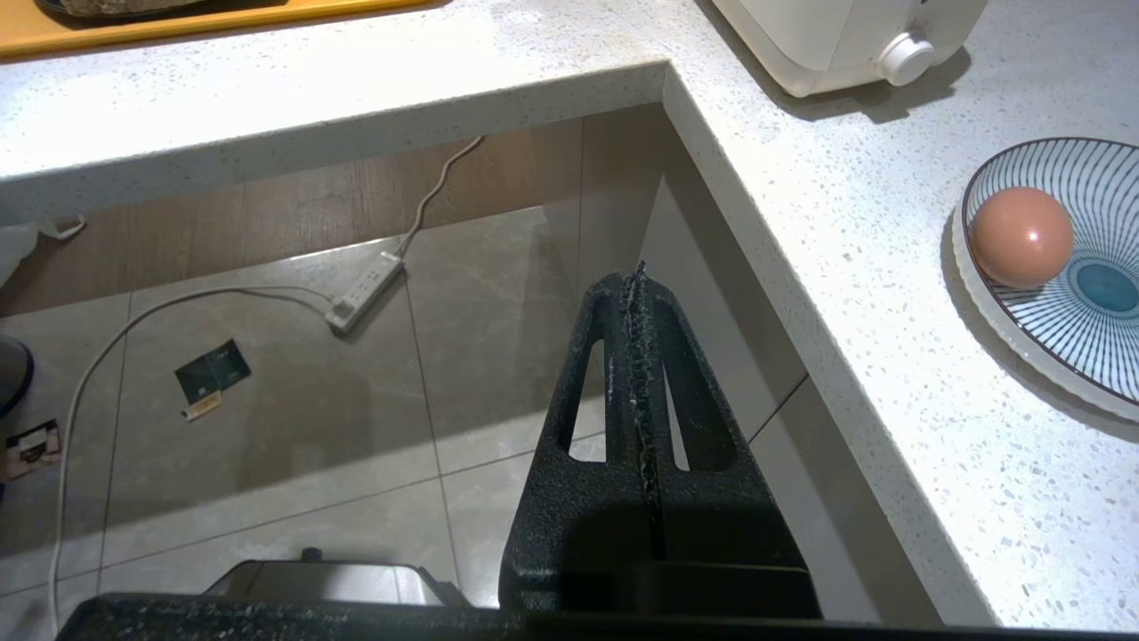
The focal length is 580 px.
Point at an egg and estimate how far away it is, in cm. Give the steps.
Position in the image: (1021, 234)
Edges: (1022, 187), (1022, 288)
Size in pixels = 288 − 187 = 101 px
Physical size ≈ 5.3 cm
Distance = focal length × physical size ÷ size in pixels = 580 × 5.3 ÷ 101 = 30.4 cm
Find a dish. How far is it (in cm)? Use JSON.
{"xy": [1065, 321], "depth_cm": 30.1}
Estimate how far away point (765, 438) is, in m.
0.461
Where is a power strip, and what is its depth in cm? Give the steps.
Position in the image: (350, 305)
Edges: (332, 327), (393, 253)
Size in pixels = √((393 − 332)² + (327 − 253)²) = 96 px
Physical size ≈ 21.7 cm
Distance = focal length × physical size ÷ size in pixels = 580 × 21.7 ÷ 96 = 131.1 cm
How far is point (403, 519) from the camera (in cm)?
105.0
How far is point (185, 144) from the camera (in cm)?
35.9
